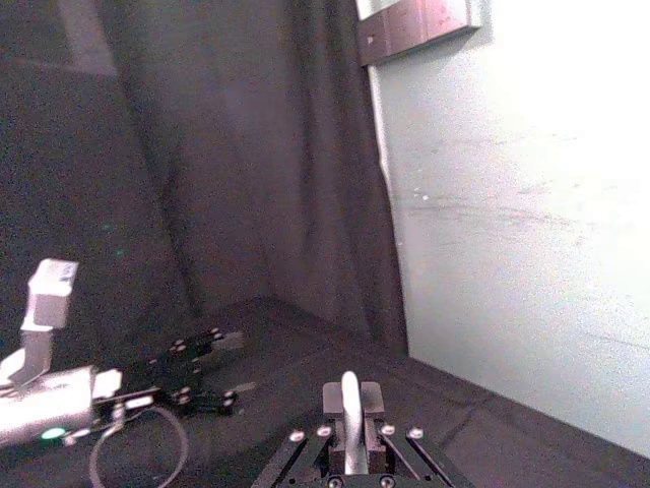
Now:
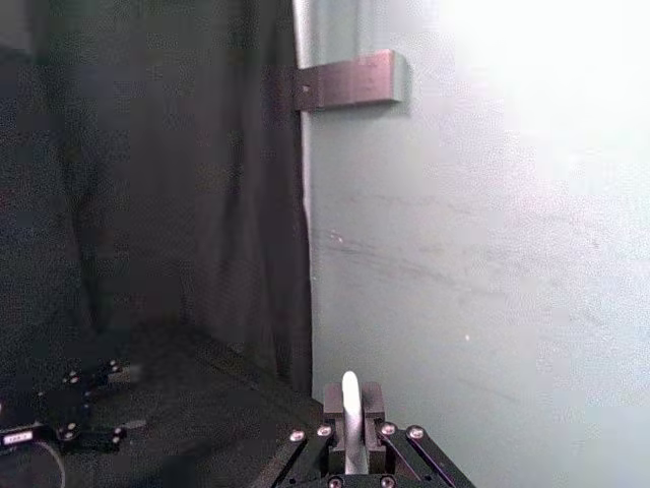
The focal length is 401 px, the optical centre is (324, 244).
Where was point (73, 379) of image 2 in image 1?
[180, 347]
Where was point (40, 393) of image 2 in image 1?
[152, 361]
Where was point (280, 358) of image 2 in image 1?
[374, 329]
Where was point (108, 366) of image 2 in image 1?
[210, 334]
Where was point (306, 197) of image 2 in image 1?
[383, 158]
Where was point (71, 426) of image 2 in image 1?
[185, 390]
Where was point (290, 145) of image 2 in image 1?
[361, 104]
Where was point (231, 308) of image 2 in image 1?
[318, 282]
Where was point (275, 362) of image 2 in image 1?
[369, 334]
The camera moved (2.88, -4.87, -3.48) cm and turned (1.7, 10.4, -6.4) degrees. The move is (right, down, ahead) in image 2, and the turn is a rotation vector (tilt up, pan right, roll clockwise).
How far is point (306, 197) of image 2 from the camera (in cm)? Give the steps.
Match in image 1: (383, 158)
Lens distortion: small
Without the rotation = (383, 158) rotated by (-1.7, -10.4, 6.4) degrees = (318, 174)
Parallax in y = 174 - 197 = -23 px
Pixels from centre = 174 - 244 = -70 px
Depth = (focal length × move down - pixels from centre × move ahead) / parallax = (401 × (-4.87) - (-70) × (-3.48)) / (-23) = (-1952.87 - 243.6) / (-23) = -2196.47 / (-23) = 95.5 cm
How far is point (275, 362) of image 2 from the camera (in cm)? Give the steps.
Match in image 1: (369, 334)
Lens distortion: small
Without the rotation = (369, 334) rotated by (-1.7, -10.4, 6.4) degrees = (285, 347)
Parallax in y = 347 - 362 = -15 px
Pixels from centre = 347 - 244 = 103 px
Depth = (focal length × move down - pixels from centre × move ahead) / parallax = (401 × (-4.87) - 103 × (-3.48)) / (-15) = (-1952.87 - (-358.44)) / (-15) = -1594.43 / (-15) = 106.3 cm
